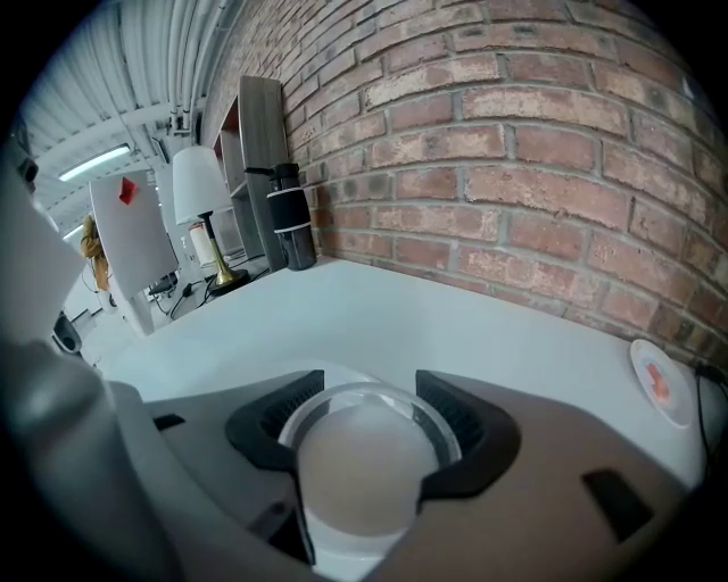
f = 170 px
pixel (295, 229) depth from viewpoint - 35.9 centimetres
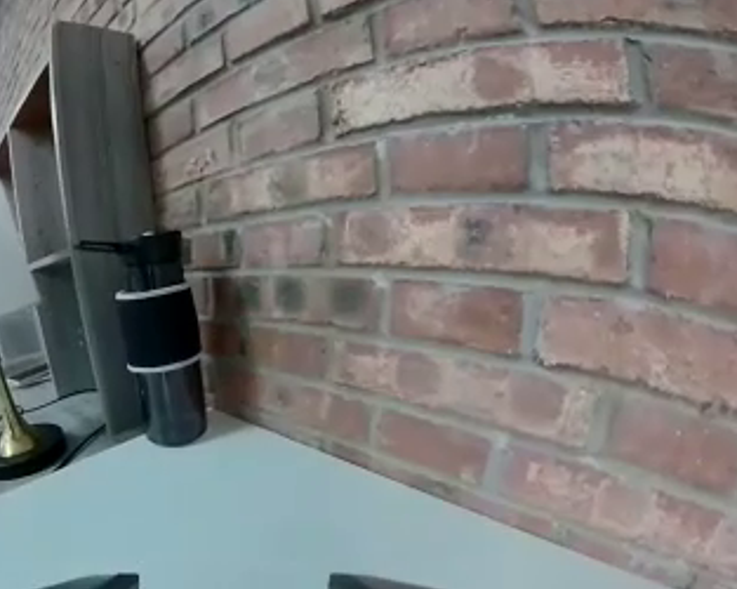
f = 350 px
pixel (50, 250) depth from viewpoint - 50.5 centimetres
